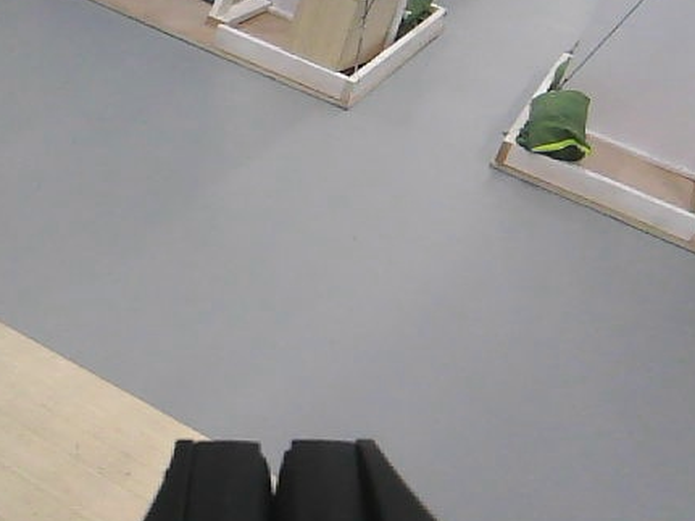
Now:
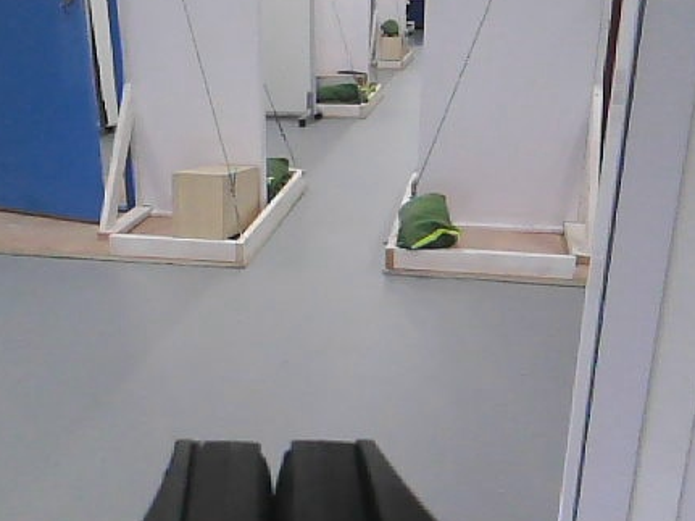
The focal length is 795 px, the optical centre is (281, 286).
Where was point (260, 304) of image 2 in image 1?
[350, 159]
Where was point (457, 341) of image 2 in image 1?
[540, 274]
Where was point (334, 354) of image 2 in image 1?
[409, 246]
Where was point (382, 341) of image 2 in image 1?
[463, 247]
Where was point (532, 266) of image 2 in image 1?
[651, 213]
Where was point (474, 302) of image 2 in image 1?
[574, 234]
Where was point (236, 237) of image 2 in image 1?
[349, 72]
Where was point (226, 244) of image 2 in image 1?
[336, 77]
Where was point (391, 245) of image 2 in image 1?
[510, 139]
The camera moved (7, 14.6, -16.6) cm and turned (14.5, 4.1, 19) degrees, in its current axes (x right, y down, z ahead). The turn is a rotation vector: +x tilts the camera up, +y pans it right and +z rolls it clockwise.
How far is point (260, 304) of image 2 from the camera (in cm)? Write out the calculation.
Same point in image 1: (350, 159)
Lens distortion: small
With the camera's turn undone = (350, 159) rotated by (-14.5, -4.1, -19) degrees = (282, 352)
Parallax in y = 352 − 304 = 48 px
Pixels from centre = 352 − 286 = 66 px
Depth = (focal length × move down − pixels from centre × move ahead) / parallax = (795 × 14.6 − 66 × (-16.6)) / 48 = (11607 − (-1095.6)) / 48 = 12702.6 / 48 = 264.6 cm
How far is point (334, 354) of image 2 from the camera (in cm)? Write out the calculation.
Same point in image 1: (409, 246)
Lens distortion: small
With the camera's turn undone = (409, 246) rotated by (-14.5, -4.1, -19) degrees = (367, 414)
Parallax in y = 414 − 354 = 60 px
Pixels from centre = 414 − 286 = 128 px
Depth = (focal length × move down − pixels from centre × move ahead) / parallax = (795 × 14.6 − 128 × (-16.6)) / 60 = (11607 − (-2124.8)) / 60 = 13731.8 / 60 = 228.9 cm
